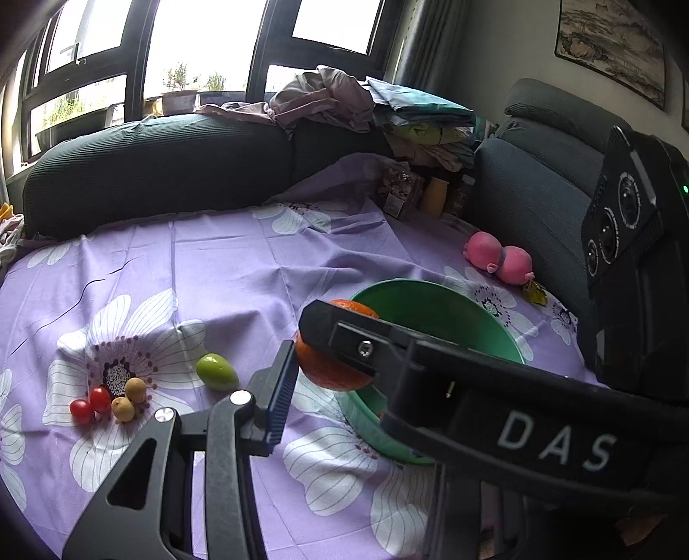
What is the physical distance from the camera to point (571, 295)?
1.616 ft

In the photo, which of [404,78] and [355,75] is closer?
[404,78]

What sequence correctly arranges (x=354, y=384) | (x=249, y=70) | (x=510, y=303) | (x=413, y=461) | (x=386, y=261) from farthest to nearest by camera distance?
(x=249, y=70), (x=510, y=303), (x=386, y=261), (x=413, y=461), (x=354, y=384)

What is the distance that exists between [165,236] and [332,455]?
440 mm

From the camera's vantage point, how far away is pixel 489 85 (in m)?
0.878

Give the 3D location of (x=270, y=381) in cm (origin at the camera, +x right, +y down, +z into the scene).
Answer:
(-2.7, 3.5, 8.7)

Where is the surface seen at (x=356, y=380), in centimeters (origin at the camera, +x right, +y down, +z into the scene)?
(0.4, 4.1, 10.5)

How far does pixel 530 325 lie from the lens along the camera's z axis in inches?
17.06

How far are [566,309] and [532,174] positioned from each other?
0.419 metres

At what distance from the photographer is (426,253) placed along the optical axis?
53.3 centimetres

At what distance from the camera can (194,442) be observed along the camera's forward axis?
0.064 m

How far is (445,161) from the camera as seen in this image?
66.2cm

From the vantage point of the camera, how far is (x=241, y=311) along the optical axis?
0.909 ft

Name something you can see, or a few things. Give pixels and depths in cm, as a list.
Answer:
- purple cloth (224, 267): 36.5 cm

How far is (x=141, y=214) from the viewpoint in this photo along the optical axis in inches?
16.93

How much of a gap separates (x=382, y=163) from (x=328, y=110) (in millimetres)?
193

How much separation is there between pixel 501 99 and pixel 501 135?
33.4 centimetres

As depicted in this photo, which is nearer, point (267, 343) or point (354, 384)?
point (354, 384)
